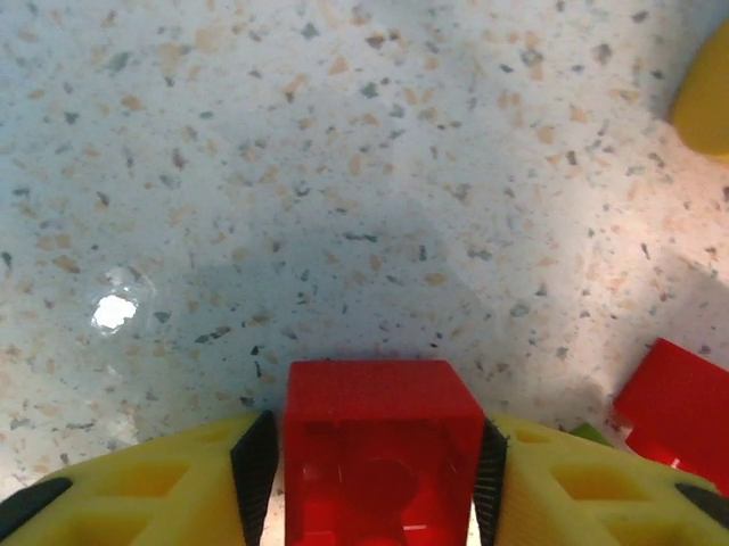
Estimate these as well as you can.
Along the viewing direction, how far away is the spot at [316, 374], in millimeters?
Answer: 84 mm
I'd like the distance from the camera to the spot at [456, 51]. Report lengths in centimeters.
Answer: 7.9 cm
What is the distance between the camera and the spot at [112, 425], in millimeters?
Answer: 89 mm
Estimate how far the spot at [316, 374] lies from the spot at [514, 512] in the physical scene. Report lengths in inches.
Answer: 1.6 in
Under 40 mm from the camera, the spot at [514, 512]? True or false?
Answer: false
